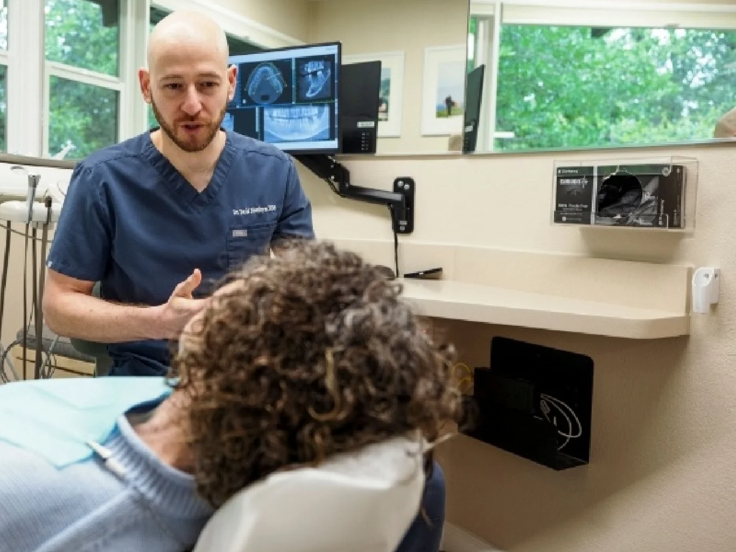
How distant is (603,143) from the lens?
6.65ft

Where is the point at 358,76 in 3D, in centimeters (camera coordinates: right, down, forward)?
(-4, -64, 263)

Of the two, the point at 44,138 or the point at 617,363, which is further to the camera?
the point at 44,138

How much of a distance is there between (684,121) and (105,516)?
1.61 m

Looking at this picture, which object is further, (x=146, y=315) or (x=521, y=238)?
(x=521, y=238)

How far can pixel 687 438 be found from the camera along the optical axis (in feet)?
6.23

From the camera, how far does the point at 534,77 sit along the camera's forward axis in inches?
88.0

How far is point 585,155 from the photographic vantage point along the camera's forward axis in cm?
204

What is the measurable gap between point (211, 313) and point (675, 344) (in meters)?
1.40

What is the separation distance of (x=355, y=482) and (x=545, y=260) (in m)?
1.59

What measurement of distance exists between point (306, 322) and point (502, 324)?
134cm

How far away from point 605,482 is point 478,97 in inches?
41.5

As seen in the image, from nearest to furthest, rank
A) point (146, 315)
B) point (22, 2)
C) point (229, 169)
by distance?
point (146, 315) → point (229, 169) → point (22, 2)

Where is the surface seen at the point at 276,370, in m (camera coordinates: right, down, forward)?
(-0.08, 0.08, 0.69)

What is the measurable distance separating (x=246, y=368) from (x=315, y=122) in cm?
201

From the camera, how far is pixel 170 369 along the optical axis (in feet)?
2.66

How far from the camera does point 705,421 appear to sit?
187cm

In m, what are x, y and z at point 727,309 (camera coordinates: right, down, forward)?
(0.72, 0.07, 1.83)

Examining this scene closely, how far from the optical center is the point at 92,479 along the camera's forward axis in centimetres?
72

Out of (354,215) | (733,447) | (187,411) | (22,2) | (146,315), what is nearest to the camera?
(187,411)

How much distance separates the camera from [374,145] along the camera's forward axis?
259cm

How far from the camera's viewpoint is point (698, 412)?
6.17 ft

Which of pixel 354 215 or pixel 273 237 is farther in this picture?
pixel 354 215
